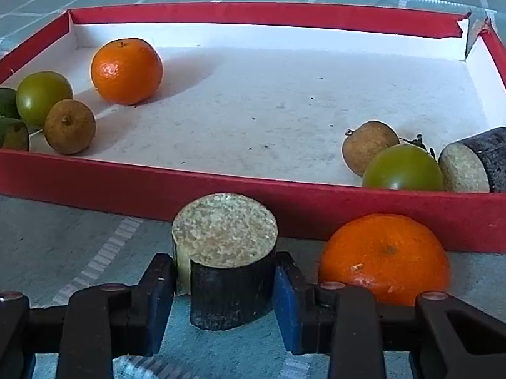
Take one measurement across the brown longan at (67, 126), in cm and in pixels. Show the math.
Actual size: about 2.8 cm
Opposite edges: (47, 114), (92, 141)
Size in pixels = sqrt((92 - 47)^2 + (141 - 114)^2) = 52 px
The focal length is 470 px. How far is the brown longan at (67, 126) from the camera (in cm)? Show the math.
Depth = focal length * actual size / size in pixels = 470 * 2.8 / 52 = 25.3 cm
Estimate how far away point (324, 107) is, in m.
0.266
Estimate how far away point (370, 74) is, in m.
0.291
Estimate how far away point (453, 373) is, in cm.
5.9
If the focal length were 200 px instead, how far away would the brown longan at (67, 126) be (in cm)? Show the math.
Depth = focal length * actual size / size in pixels = 200 * 2.8 / 52 = 10.8 cm
